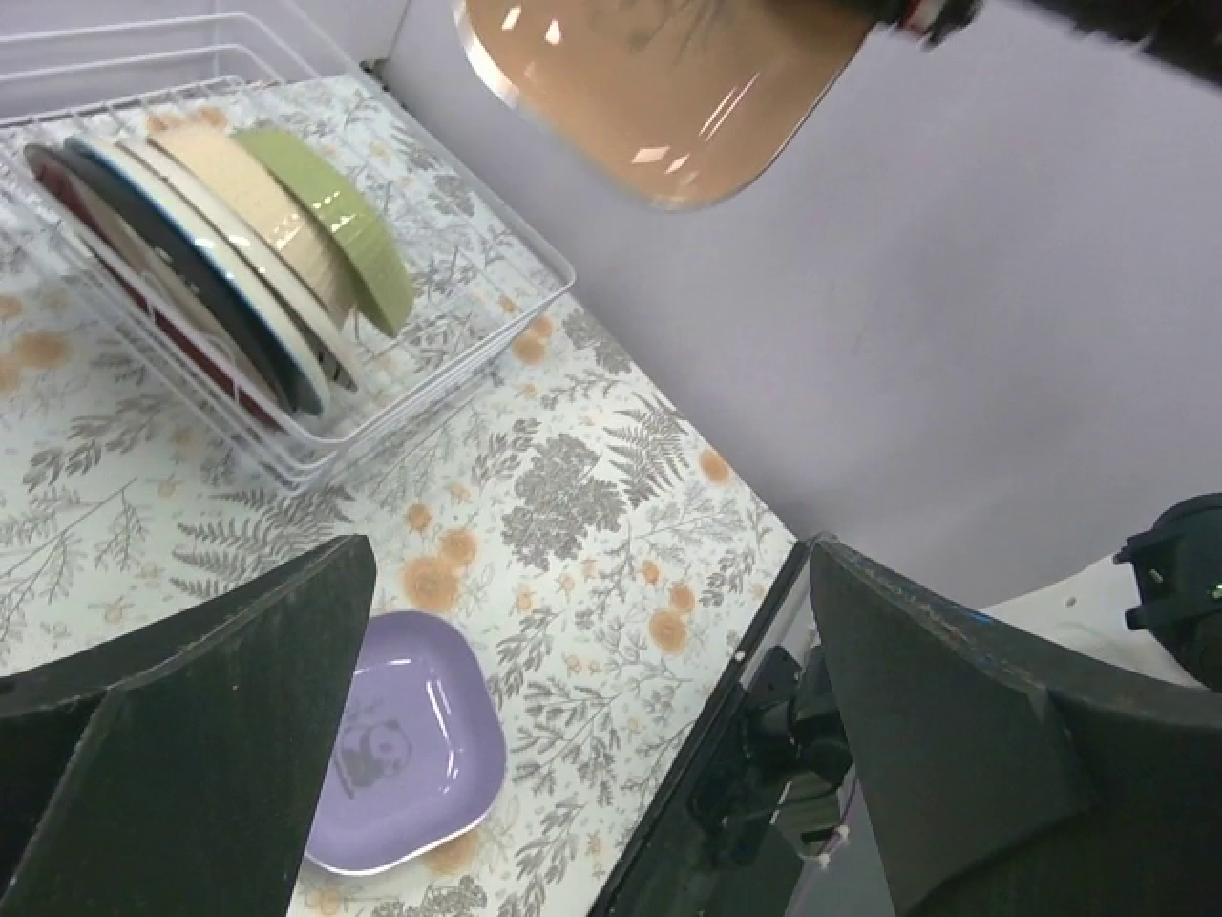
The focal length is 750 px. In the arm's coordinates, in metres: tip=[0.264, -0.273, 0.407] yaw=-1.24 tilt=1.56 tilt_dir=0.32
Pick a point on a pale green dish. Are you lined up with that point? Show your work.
Pale green dish: pixel (308, 176)
Where the gripper would land if lowered straight down: (214, 872)
Error right in the picture ≈ -0.086 m (measured in the arm's xy plane; from this camera angle, the point appears right of the landing spot)
Error up in the picture ≈ 0.330 m
Picture right, in the arm's axes = (cos(yaw), sin(yaw)) = (cos(-1.24), sin(-1.24)) = (0.325, -0.946)
Picture up, in the arm's axes = (-sin(yaw), cos(yaw)) = (0.946, 0.325)
Move = error right · picture right + error up · picture up = -0.086 · (0.325, -0.946) + 0.330 · (0.946, 0.325) = (0.284, 0.189) m
Target = tip + move = (0.264, -0.273) + (0.284, 0.189) = (0.548, -0.084) m
Distance to move = √(0.284² + 0.189²) = 0.341 m
Lined up (within 0.02 m)? 0.341 ≥ 0.02, so no
